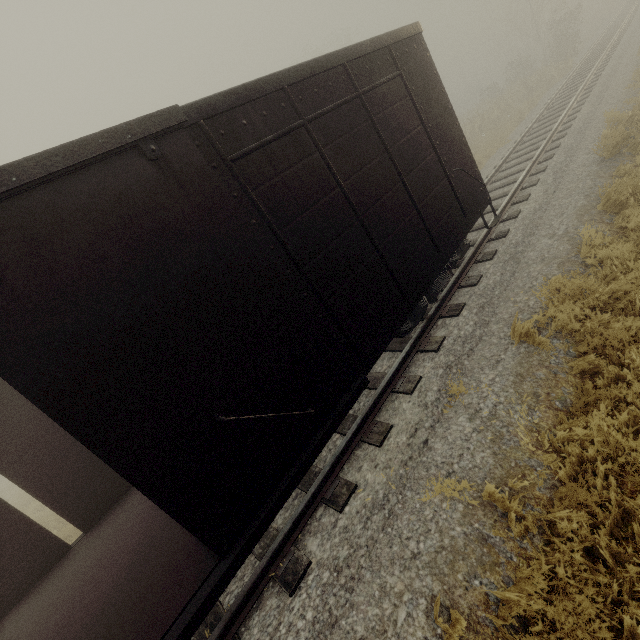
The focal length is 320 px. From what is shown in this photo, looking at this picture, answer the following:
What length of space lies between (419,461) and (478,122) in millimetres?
27327

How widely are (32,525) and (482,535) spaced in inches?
241

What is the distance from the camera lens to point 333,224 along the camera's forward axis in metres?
4.22

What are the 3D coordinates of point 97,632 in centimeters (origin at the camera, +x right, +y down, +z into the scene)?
(-220, 309, 317)

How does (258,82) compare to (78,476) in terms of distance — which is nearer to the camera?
(258,82)

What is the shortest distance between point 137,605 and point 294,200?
457cm

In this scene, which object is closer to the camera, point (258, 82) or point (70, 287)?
point (70, 287)

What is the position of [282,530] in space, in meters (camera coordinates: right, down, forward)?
(-0.50, 2.78, 4.23)

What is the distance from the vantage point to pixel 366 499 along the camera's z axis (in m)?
4.14

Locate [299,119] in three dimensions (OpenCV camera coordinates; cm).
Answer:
(-26, -253, 404)

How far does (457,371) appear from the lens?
5250 mm

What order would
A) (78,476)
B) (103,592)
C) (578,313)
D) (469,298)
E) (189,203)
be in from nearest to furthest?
(189,203) < (103,592) < (578,313) < (78,476) < (469,298)

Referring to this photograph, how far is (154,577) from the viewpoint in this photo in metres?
3.34

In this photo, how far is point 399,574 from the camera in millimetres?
3377

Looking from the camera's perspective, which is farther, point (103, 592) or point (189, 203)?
point (103, 592)

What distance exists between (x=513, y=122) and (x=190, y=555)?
86.5 feet

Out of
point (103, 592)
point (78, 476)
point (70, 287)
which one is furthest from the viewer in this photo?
point (78, 476)

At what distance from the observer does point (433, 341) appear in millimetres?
6008

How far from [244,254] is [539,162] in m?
11.9

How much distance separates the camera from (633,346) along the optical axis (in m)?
4.01

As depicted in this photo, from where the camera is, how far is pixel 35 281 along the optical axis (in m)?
2.37

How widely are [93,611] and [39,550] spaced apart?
2.12m

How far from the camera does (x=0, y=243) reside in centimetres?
228
